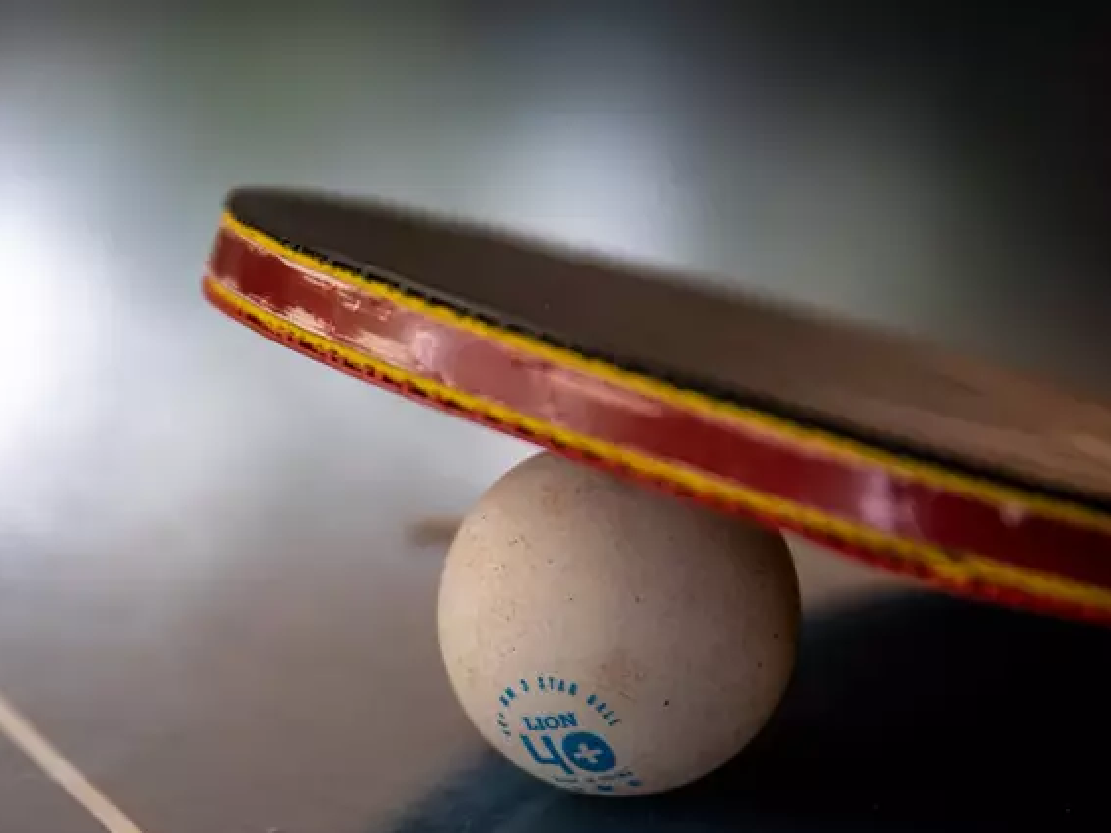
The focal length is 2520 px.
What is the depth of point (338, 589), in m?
0.35
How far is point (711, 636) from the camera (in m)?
0.28
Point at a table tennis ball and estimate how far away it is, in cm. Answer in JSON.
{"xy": [612, 628], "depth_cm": 27.4}
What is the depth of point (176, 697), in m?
0.32
